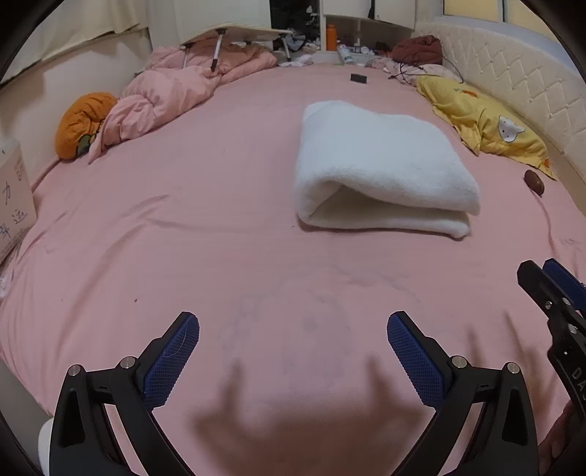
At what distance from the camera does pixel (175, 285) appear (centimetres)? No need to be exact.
21 cm
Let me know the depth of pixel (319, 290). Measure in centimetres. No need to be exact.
20 cm
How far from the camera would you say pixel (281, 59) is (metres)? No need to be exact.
1.04 m
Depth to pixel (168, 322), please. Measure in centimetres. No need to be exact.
19 cm
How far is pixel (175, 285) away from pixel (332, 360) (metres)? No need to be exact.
0.17 m
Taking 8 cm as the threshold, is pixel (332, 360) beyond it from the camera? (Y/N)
Y
